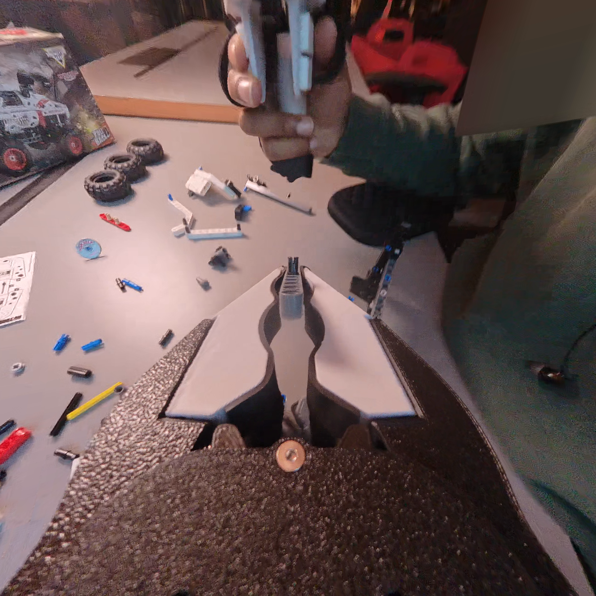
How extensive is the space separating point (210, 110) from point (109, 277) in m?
0.463

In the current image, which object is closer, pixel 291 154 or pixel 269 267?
pixel 291 154

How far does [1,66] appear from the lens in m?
0.328

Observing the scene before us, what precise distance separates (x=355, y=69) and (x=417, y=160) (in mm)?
701

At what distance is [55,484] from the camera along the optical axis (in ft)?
0.556

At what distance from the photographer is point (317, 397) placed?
74 mm

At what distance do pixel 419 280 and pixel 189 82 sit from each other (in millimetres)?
731

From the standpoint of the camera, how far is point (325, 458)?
52 mm

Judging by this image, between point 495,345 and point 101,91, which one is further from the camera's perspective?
point 101,91

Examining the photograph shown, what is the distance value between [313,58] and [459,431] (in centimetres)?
23.7

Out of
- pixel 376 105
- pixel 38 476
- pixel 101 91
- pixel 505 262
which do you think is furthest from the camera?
pixel 101 91

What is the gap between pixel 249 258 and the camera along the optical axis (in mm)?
311

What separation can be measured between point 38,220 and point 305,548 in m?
0.477

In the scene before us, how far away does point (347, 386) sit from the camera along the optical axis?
7.2 centimetres

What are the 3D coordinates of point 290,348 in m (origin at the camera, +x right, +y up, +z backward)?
(-0.007, -0.048, -0.240)

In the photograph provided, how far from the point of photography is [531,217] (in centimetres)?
20.3

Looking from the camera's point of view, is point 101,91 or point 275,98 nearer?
point 275,98

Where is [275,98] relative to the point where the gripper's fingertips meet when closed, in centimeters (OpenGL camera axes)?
(-1.9, 15.3, -5.7)

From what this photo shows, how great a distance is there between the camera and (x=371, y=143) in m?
0.289

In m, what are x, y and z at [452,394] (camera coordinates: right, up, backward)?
(0.043, -0.027, -0.069)

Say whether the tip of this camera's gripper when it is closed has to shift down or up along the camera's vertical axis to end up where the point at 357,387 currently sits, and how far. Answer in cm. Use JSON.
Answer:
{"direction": "down", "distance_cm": 4.0}

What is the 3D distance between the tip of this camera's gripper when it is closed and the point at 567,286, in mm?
181

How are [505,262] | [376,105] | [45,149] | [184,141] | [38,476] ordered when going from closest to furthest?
[38,476], [505,262], [376,105], [45,149], [184,141]

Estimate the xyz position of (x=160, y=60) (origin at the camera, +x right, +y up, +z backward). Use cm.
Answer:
(-40.2, 69.2, -73.0)

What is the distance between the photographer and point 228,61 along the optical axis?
7.01 inches

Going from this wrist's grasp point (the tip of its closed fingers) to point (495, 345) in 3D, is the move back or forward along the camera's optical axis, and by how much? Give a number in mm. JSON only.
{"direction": "forward", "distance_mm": 60}

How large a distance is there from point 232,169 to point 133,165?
0.151 metres
